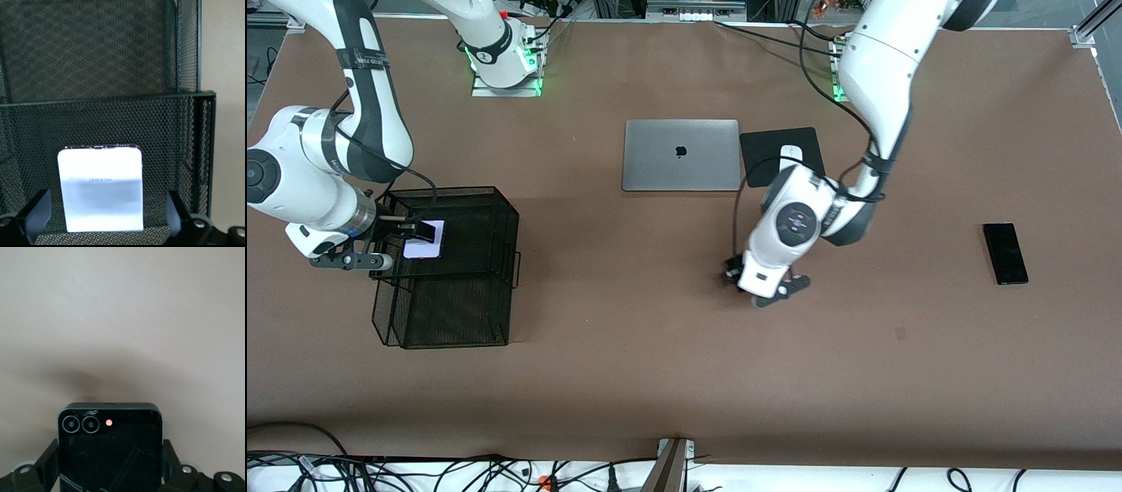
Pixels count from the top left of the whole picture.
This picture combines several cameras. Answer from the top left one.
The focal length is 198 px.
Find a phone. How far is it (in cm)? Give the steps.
Pixel: (100, 189)
Edges: (61, 189), (142, 187)
Size in the image = √((142 − 61)² + (189 − 187)²) = 81 px
Physical size ≈ 7.4 cm
Depth = focal length × physical size ÷ size in the image = 198 × 7.4 ÷ 81 = 18.1 cm
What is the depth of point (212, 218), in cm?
35.3
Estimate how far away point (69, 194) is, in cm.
18.1
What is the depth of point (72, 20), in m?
0.274
